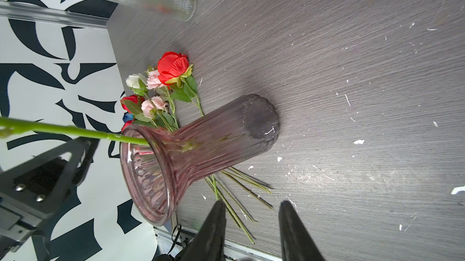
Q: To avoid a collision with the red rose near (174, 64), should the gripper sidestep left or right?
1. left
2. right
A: 2
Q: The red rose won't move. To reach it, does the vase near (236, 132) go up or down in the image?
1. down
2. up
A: 2
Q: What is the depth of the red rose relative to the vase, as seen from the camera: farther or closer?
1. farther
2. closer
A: 1
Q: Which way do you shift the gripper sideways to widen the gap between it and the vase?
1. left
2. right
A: 2
